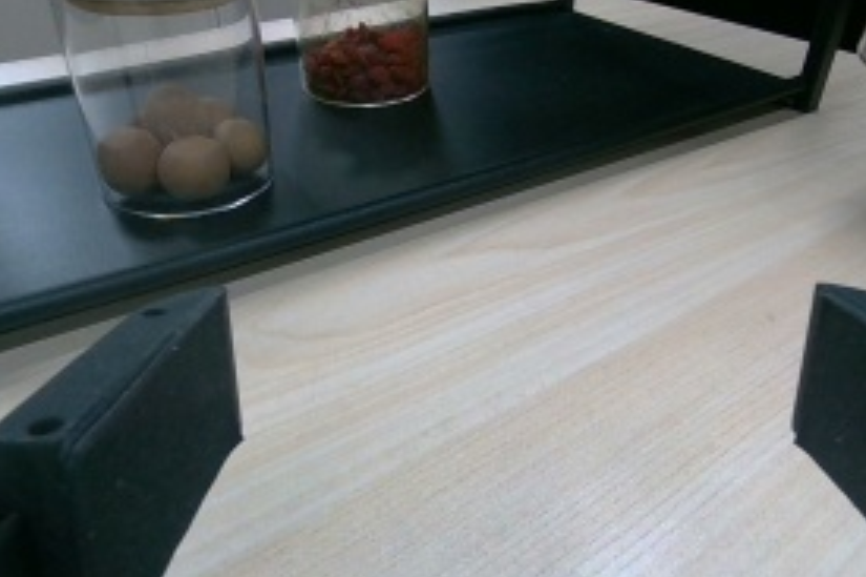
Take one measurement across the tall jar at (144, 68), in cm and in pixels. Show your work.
Physical size ≈ 6.0 cm
Endpoints: (71, 75), (263, 59)
Size in the image = √((263 - 71)² + (75 - 59)²) = 193 px
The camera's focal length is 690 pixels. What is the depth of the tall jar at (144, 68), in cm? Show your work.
Depth = focal length × physical size / size in the image = 690 × 6.0 / 193 = 21.5 cm
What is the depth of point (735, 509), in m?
0.15
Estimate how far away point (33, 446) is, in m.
0.06
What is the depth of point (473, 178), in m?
0.26
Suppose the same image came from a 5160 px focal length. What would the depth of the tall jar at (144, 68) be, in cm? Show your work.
Depth = focal length × physical size / size in the image = 5160 × 6.0 / 193 = 160.4 cm
